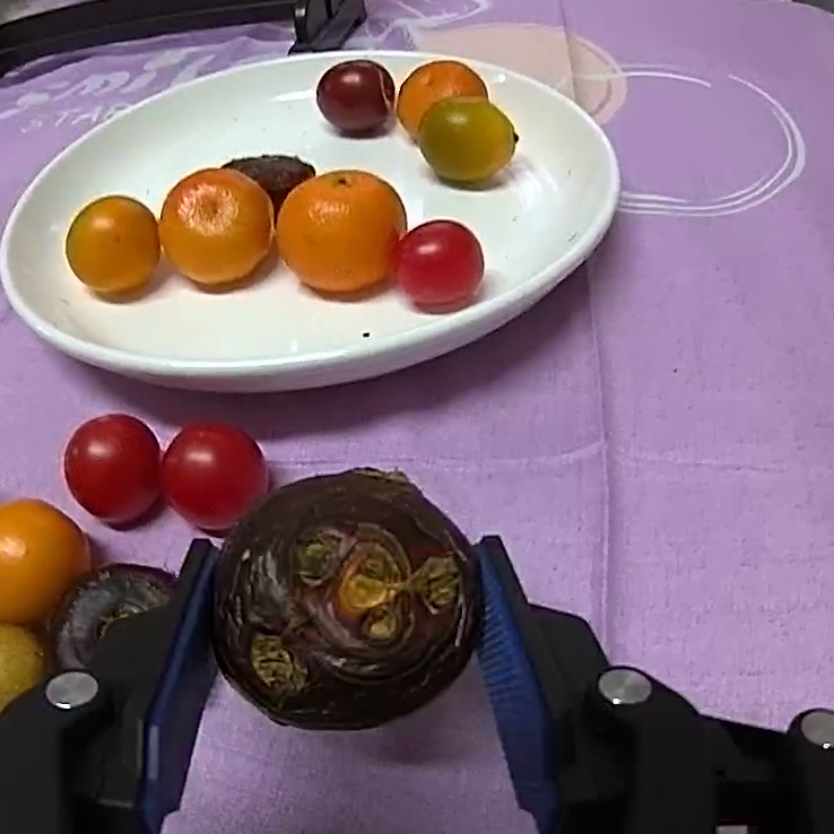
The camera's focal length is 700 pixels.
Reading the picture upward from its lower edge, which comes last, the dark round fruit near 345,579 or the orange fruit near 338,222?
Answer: The orange fruit.
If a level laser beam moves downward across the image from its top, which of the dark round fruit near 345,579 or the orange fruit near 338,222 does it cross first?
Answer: The orange fruit.
